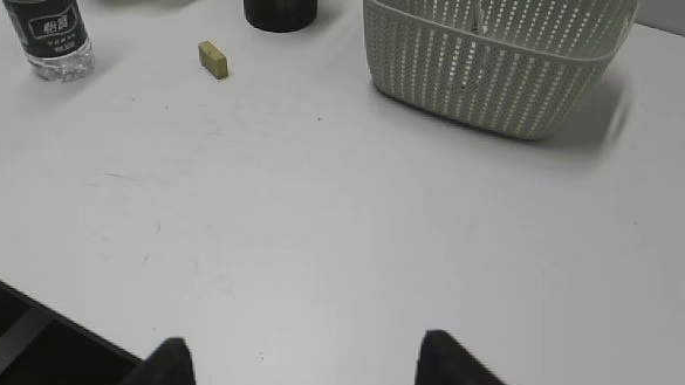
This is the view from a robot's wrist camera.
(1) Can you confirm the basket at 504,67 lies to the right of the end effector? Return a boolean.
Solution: True
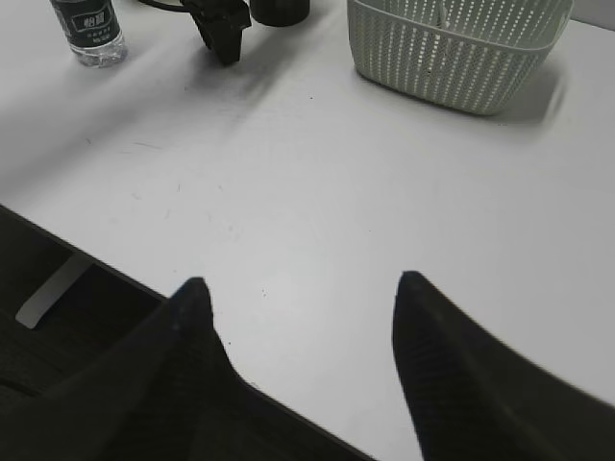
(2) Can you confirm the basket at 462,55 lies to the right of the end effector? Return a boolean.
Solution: True
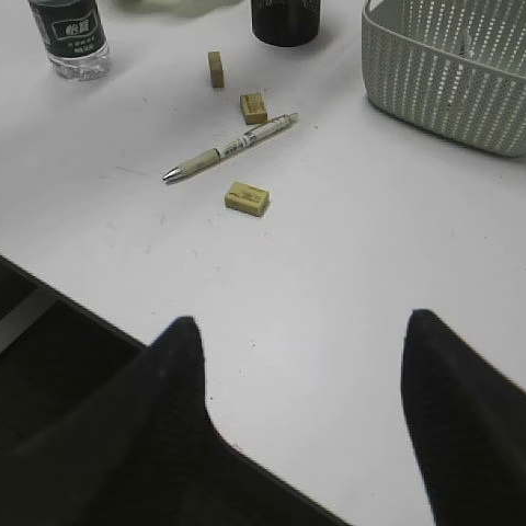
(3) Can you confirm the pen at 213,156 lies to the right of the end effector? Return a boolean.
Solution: False
